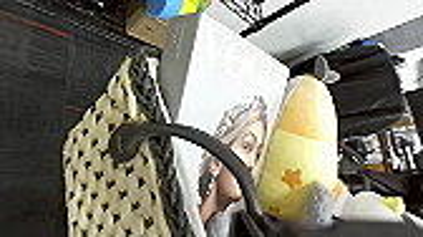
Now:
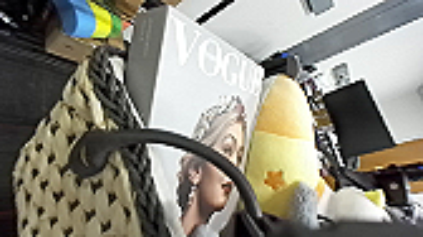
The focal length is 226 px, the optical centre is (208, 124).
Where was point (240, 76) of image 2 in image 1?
[264, 77]
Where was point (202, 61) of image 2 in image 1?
[229, 63]
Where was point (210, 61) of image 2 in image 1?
[236, 63]
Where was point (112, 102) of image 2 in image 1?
[144, 98]
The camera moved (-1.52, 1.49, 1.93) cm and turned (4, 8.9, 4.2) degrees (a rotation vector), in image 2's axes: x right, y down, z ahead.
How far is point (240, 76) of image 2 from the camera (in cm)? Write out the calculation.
Match in image 1: (264, 77)
Lens distortion: small
Without the rotation = (264, 77) rotated by (-4, -8.9, -4.2) degrees = (225, 92)
Disparity in y = 92 − 76 = 16 px
Pixels from centre = 92 − 124 = -32 px
Depth = (focal length × move down − pixels from centre × move ahead) / disparity = (226 × 1.49 − (-32) × 1.93) / 16 = (336.74 − (-61.76)) / 16 = 398.5 / 16 = 24.9 cm
